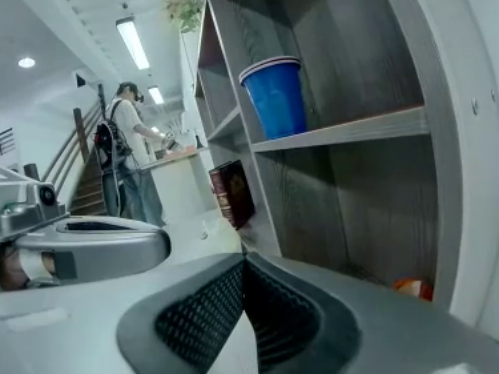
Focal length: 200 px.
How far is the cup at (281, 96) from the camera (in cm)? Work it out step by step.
Physical size ≈ 5.6 cm
Endpoints: (252, 103), (301, 92)
Size in the image = √((301 - 252)² + (103 - 92)²) = 50 px
Depth = focal length × physical size / size in the image = 200 × 5.6 / 50 = 22.4 cm
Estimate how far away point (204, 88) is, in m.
0.587
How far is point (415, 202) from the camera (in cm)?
20.0
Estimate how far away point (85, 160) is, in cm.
360.0
